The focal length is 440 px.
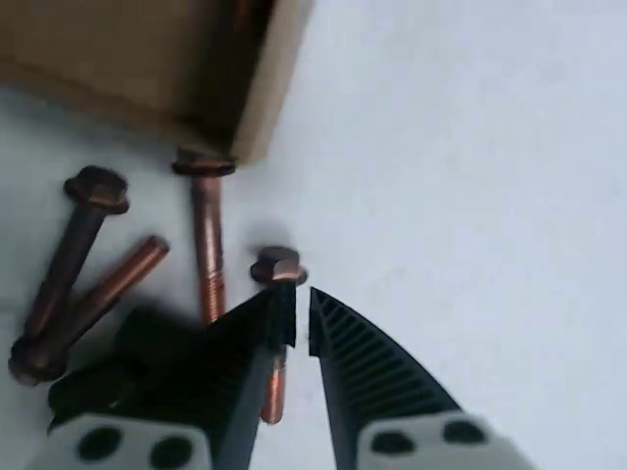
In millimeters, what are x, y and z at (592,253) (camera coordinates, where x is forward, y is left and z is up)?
(164, -100, -7)

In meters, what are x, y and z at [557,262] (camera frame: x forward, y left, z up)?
(0.165, -0.088, -0.010)

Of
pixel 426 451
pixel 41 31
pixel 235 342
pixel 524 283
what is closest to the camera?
pixel 426 451

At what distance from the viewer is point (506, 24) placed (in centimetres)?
14.6

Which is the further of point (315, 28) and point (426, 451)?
point (315, 28)

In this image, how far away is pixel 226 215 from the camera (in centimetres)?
16.1

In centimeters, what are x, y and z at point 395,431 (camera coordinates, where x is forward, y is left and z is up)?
(7.6, -1.3, -3.4)

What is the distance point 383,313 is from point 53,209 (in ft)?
0.420

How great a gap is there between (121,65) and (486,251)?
143mm

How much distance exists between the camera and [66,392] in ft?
0.540

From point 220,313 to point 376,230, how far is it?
6.6 cm

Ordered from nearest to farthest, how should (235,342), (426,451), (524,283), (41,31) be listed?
(426,451)
(235,342)
(41,31)
(524,283)

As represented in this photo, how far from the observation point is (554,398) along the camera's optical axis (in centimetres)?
18.0

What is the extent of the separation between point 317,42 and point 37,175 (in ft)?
0.358

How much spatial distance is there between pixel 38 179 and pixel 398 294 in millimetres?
137

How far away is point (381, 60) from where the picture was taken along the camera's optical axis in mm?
148

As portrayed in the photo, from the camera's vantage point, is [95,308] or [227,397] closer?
[227,397]

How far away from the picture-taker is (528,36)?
14.6 cm

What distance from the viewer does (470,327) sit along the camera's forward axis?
0.172 meters

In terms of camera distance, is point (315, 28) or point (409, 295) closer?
point (315, 28)

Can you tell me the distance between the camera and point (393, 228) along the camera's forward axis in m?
0.162

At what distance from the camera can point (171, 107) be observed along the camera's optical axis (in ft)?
0.489

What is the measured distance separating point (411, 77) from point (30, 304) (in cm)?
16.5
